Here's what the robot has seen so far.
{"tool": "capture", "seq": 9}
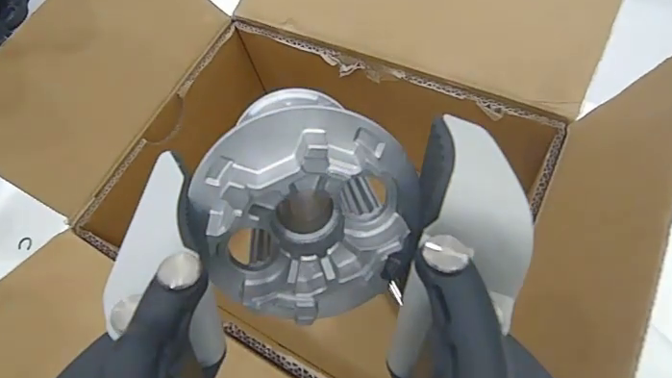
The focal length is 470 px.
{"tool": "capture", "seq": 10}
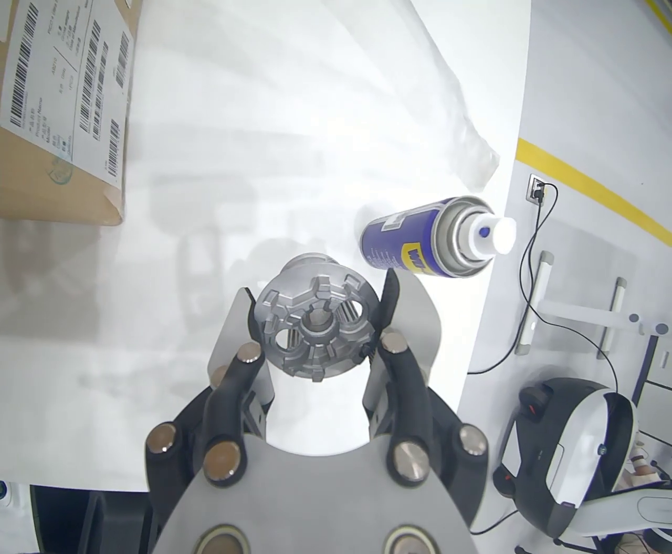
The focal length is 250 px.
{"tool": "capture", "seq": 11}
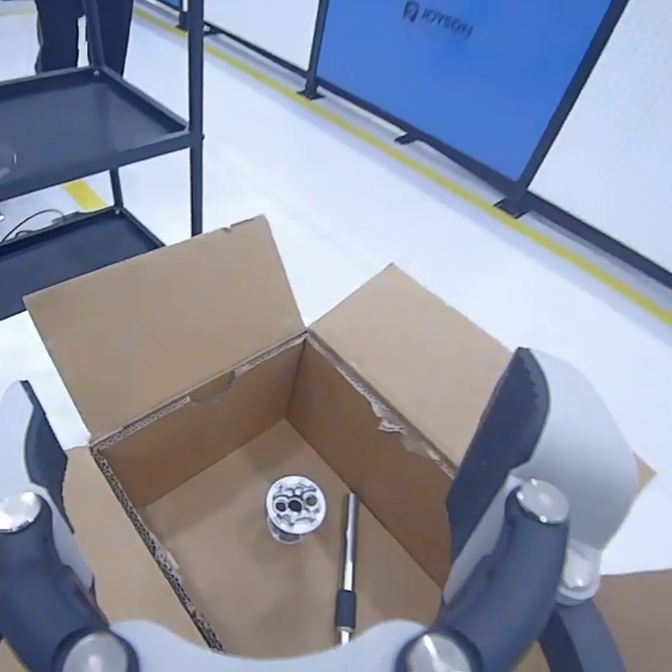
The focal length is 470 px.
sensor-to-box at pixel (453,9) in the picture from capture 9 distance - 36 cm
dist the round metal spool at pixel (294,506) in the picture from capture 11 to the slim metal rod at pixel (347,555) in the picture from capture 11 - 8 cm
